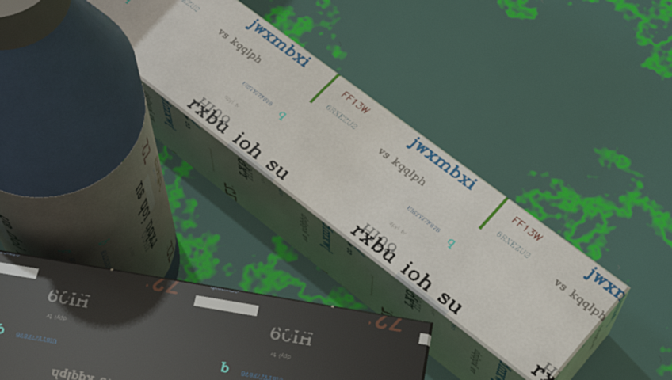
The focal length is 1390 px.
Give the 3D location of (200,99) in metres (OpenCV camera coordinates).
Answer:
(-0.043, -0.029, 0.446)

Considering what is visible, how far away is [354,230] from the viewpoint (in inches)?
16.69

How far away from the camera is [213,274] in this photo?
45.9 cm

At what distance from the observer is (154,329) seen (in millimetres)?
365

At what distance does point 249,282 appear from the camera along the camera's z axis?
458 millimetres

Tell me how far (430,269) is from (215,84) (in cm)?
9.4

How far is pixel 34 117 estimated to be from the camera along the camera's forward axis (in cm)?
33.9

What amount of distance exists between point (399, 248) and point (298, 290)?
0.050m

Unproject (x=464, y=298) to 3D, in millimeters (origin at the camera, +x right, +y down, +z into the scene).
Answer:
(38, 33, 414)

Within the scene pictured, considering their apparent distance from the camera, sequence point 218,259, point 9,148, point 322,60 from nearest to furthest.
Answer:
point 9,148
point 218,259
point 322,60

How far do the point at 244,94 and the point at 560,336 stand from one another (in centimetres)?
12.7

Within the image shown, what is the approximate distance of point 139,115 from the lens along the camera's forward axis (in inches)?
14.48

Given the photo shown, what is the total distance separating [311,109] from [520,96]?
0.288 feet

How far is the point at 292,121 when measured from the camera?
442 mm

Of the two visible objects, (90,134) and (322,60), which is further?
(322,60)

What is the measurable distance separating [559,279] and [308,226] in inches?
3.17

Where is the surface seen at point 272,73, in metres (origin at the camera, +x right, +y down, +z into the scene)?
(-0.021, -0.038, 0.450)

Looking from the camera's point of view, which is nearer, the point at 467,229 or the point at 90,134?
the point at 90,134

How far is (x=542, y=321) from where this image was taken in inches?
16.16

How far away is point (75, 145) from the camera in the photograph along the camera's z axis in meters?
0.348

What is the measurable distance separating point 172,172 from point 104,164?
11.6cm

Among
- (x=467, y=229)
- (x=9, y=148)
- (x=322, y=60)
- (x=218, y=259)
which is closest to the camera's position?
(x=9, y=148)

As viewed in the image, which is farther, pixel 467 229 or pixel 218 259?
pixel 218 259
